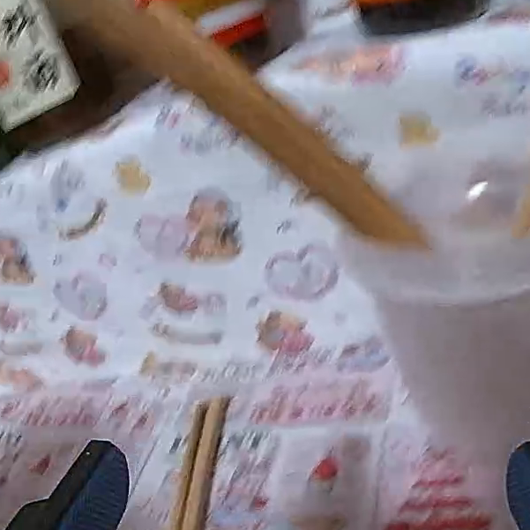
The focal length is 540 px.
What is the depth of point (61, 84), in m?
0.246
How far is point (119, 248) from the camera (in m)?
0.270
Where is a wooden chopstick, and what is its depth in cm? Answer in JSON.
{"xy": [208, 77], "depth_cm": 12.7}
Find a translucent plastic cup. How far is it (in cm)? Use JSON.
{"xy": [482, 315], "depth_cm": 15.5}
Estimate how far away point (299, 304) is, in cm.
28.1
